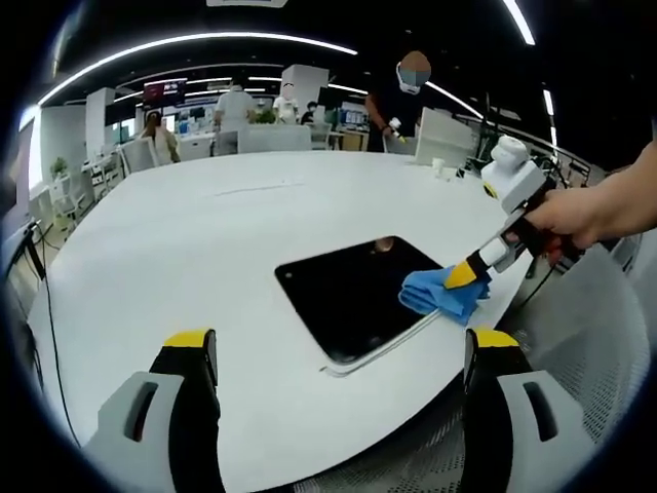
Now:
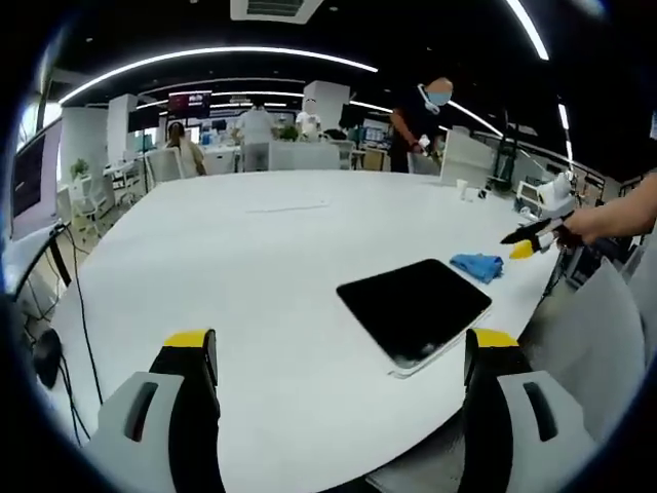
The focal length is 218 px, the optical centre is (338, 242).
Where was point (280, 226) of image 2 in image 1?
[238, 207]
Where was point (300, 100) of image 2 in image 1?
[278, 84]
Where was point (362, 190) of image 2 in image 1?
[332, 169]
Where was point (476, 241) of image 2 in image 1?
[450, 219]
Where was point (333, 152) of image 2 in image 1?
[305, 134]
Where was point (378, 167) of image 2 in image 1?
[356, 149]
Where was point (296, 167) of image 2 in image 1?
[267, 150]
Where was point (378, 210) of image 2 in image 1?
[344, 187]
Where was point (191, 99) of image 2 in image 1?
[166, 87]
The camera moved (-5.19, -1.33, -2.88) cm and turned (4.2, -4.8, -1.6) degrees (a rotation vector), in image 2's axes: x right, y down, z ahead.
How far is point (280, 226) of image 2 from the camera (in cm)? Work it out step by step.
Same point in image 1: (238, 207)
Lens distortion: too large to triangulate
Estimated depth ≈ 52.3 cm
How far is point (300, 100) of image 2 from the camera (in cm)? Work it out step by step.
Same point in image 1: (278, 84)
Lens distortion: too large to triangulate
Estimated depth ≈ 464.2 cm
